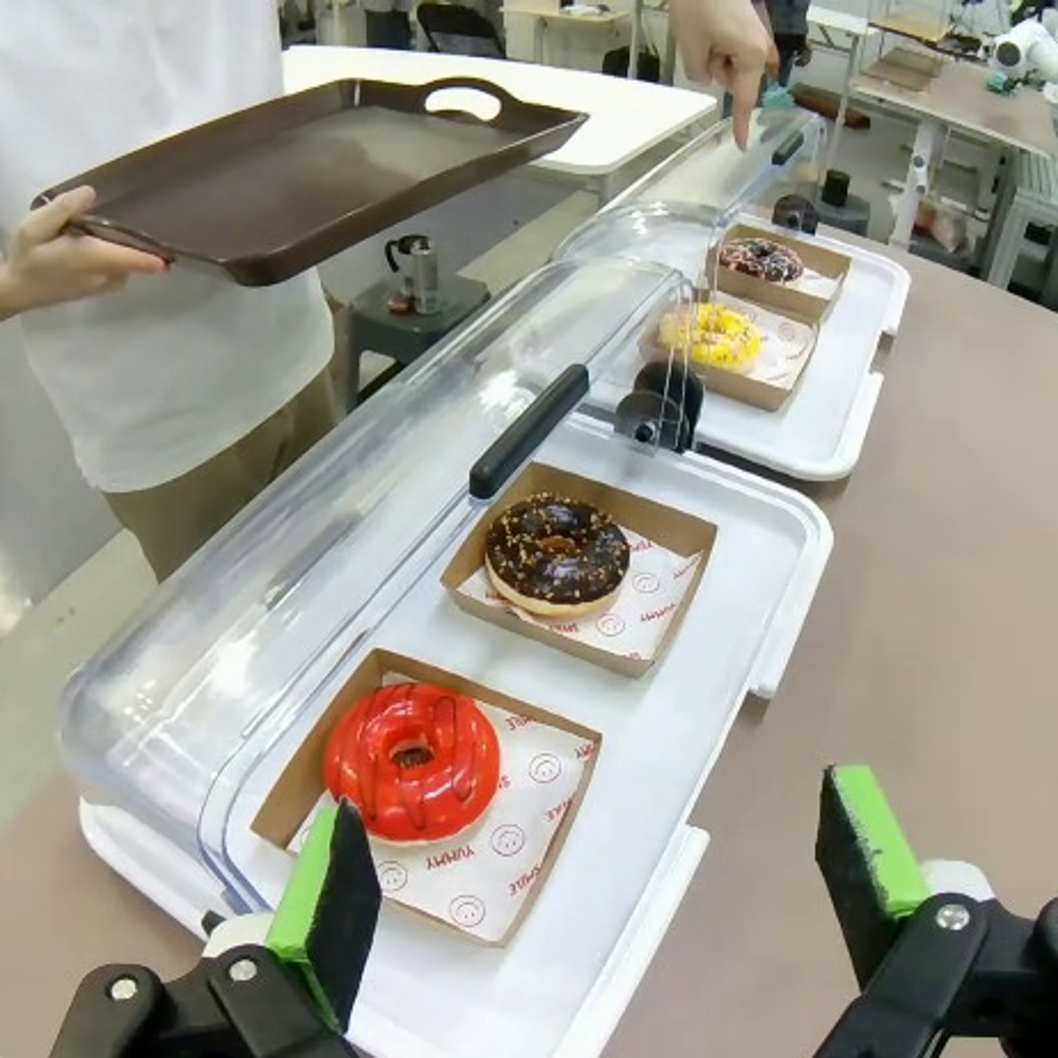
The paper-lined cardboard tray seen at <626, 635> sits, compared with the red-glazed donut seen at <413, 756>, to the right in the photo.
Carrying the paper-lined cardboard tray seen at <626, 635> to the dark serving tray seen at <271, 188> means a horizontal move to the left in the frame.
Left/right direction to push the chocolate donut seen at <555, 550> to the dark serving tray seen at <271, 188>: left.
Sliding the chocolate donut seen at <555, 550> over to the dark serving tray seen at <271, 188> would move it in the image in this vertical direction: up.
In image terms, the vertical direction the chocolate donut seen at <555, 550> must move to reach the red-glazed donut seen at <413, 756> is down.
